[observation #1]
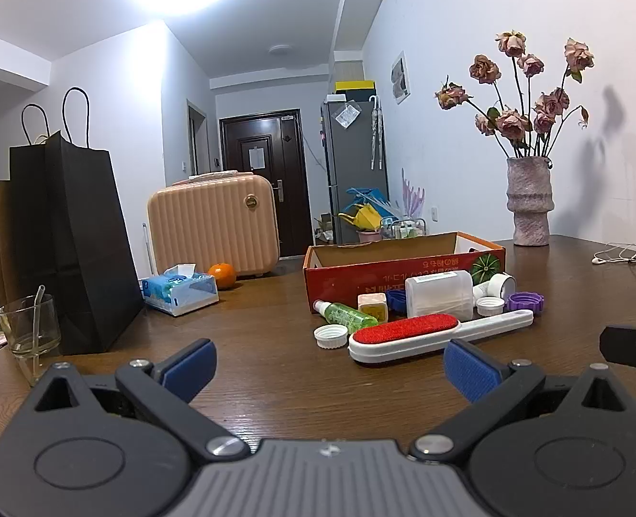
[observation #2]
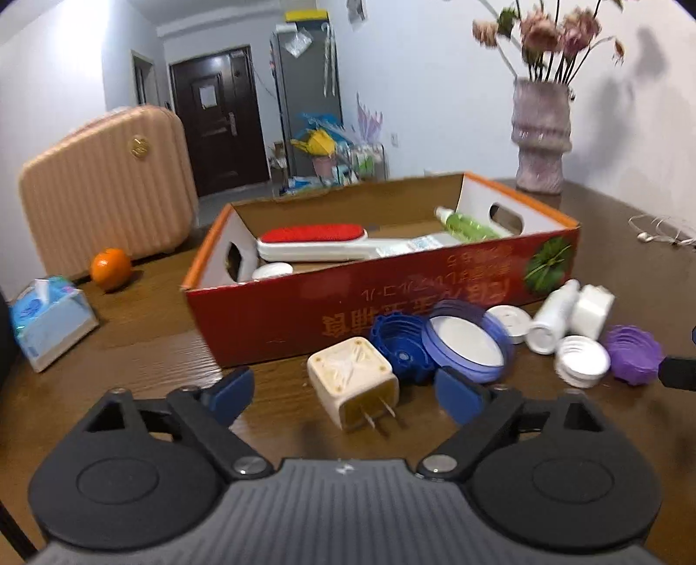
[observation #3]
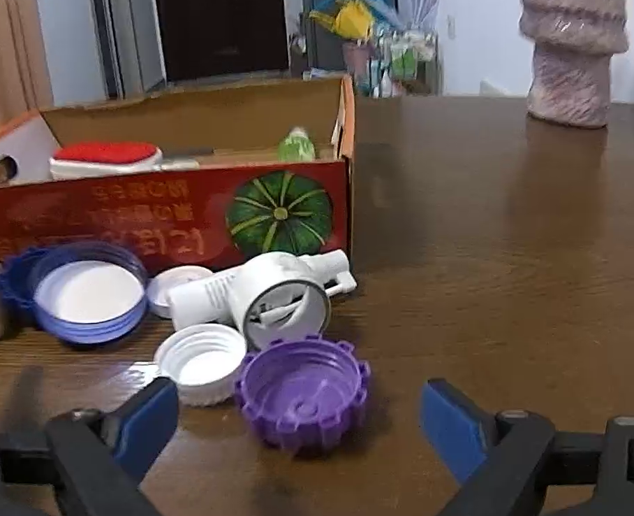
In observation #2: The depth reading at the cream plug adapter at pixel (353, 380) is 17cm.
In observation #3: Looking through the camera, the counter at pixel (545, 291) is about 28cm away.
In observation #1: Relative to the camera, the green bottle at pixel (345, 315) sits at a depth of 45cm.
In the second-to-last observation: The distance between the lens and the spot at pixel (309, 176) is 298cm.
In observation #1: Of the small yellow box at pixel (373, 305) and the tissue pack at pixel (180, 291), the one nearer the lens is the small yellow box.
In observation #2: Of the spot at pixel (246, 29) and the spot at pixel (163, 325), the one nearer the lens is the spot at pixel (163, 325).
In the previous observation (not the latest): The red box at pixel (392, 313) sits 23cm from the camera.
